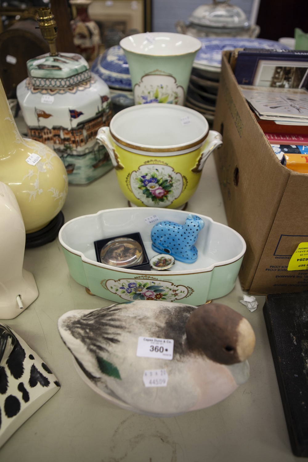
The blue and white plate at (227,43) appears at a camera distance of 118 cm.
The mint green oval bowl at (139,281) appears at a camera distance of 71 cm.
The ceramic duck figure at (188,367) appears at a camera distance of 60 cm.
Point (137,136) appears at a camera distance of 96 cm.
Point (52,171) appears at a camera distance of 81 cm.
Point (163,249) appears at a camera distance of 85 cm.
